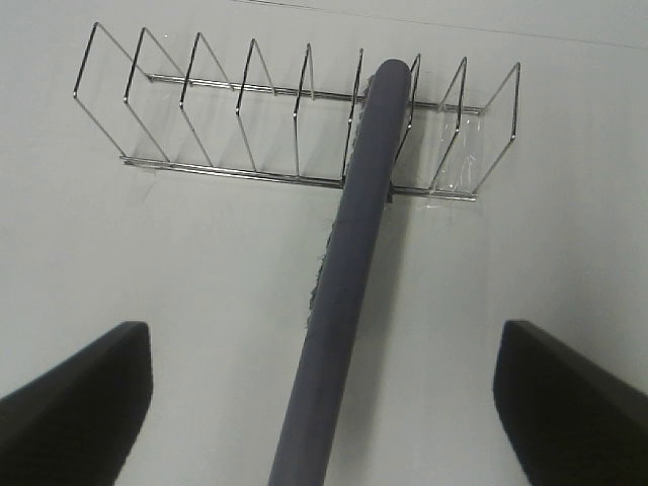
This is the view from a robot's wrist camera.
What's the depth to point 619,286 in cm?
40.7 cm.
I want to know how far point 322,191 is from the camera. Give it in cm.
42.7 cm.
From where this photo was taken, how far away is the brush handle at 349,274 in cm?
29.2 cm.
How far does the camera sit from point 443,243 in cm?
41.6 cm.
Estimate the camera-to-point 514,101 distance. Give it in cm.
44.6 cm.
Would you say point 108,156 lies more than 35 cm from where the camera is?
Yes.
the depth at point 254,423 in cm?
38.3 cm.
